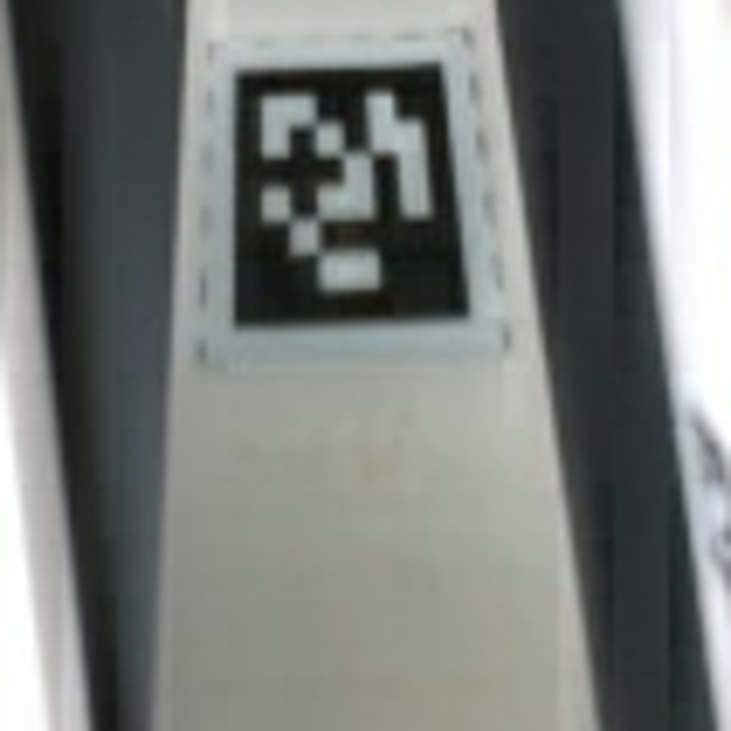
Between point x=624, y=727 and point x=679, y=65, the nearer to the camera turns out to be point x=679, y=65.
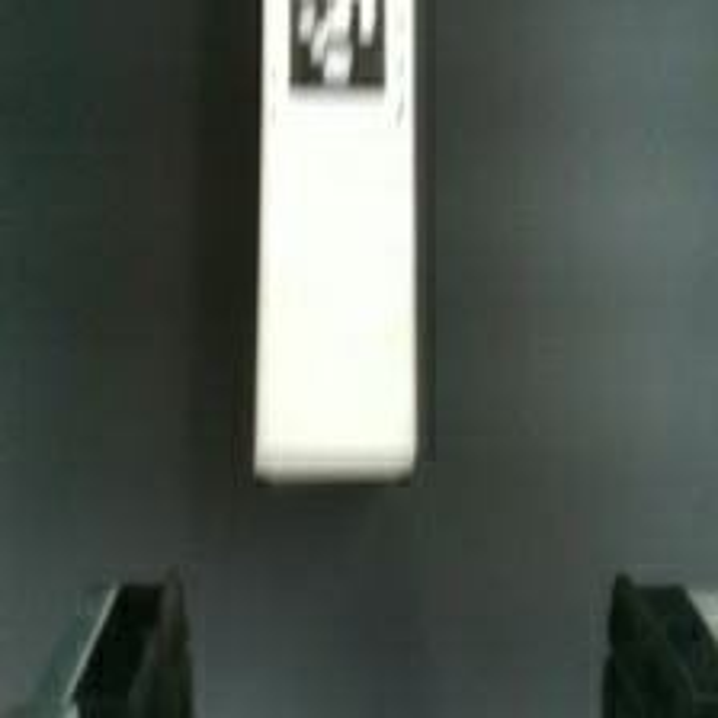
Between the leg at pixel x=338, y=274 and point x=216, y=373, the nearer to the camera turns out to be the leg at pixel x=338, y=274.
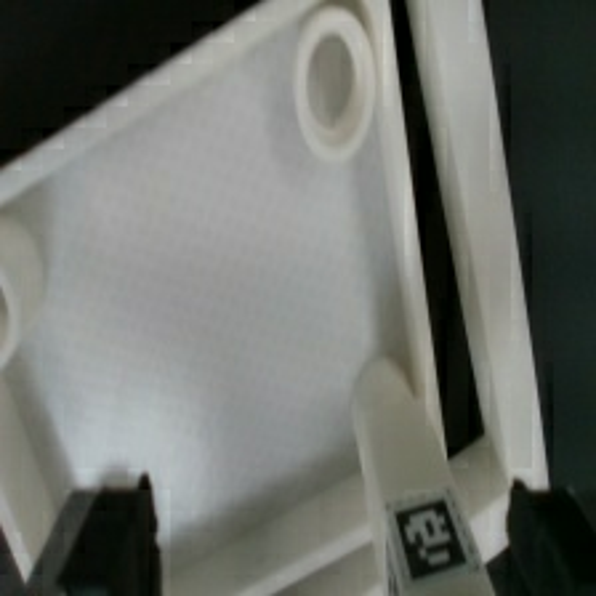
Between the standing leg at pixel x=413, y=493 and the tabletop at pixel x=214, y=294, the nearer to the camera turns out to be the standing leg.
